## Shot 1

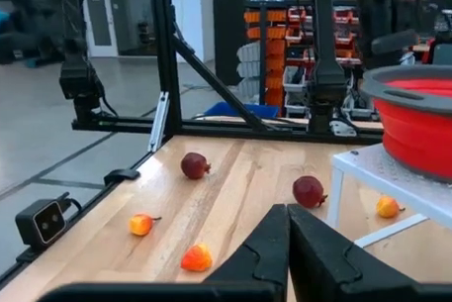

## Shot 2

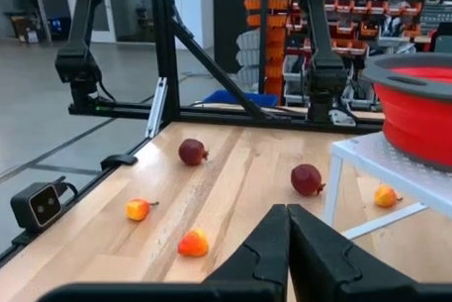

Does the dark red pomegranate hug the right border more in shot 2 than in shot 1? yes
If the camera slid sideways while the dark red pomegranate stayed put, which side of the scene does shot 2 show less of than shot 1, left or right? right
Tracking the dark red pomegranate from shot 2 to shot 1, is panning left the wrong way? no
